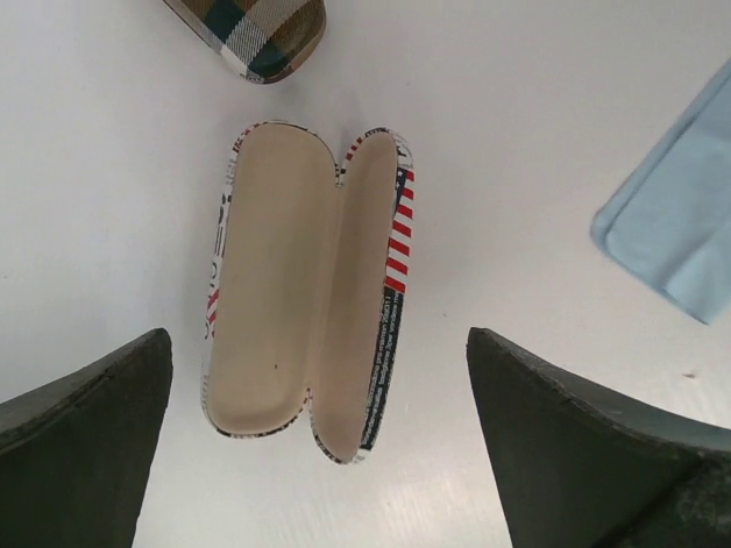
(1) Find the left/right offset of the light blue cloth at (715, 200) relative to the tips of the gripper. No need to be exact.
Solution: 7 in to the right.
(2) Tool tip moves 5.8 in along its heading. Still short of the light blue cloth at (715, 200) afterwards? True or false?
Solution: False.
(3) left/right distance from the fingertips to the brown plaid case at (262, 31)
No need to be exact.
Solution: 1 in to the left.
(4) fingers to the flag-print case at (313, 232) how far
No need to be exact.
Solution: 5 in.
